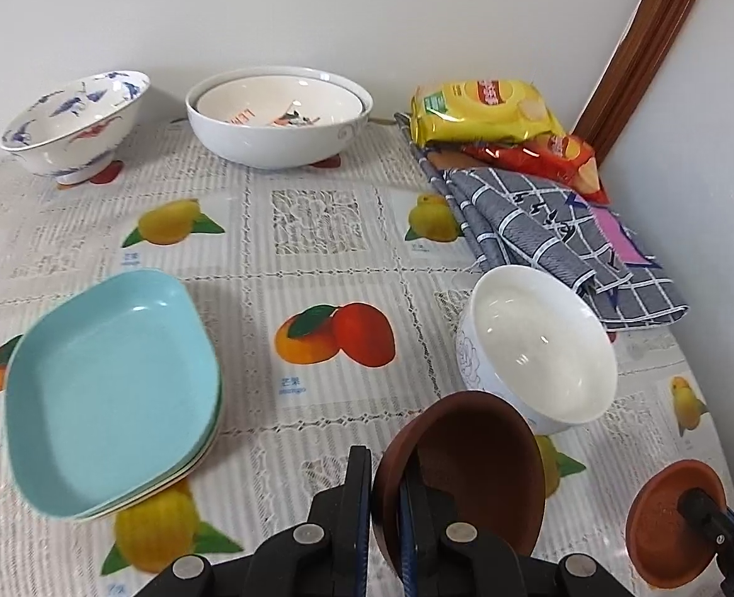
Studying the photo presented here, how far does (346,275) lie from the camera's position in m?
0.307

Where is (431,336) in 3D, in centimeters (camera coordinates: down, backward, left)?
(2.8, -28.7, -4.9)

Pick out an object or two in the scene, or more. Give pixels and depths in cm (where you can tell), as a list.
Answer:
- dark brown bowl (469,470): 12.8 cm
- large white bowl (280,117): 43.3 cm
- blue-patterned bowl (72,123)
- folded grey checked cloth (551,231)
- plain white bowl (545,350): 27.7 cm

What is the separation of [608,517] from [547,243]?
22.5 cm

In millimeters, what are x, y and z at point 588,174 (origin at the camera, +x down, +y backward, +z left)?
(-173, -431, -284)

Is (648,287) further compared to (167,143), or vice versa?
(167,143)

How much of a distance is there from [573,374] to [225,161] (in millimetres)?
388

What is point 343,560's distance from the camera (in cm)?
6.5

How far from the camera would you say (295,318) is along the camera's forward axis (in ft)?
0.889

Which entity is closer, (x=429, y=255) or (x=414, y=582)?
(x=414, y=582)

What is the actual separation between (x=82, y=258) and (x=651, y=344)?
57.3cm

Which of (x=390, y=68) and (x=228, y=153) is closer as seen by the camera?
(x=228, y=153)

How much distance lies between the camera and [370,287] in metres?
0.304

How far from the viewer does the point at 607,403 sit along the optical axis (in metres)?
0.213

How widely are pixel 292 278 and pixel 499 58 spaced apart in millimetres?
474

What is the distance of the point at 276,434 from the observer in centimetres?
21.6

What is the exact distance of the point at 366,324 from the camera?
0.921 ft

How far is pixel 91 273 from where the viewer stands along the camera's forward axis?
257 mm
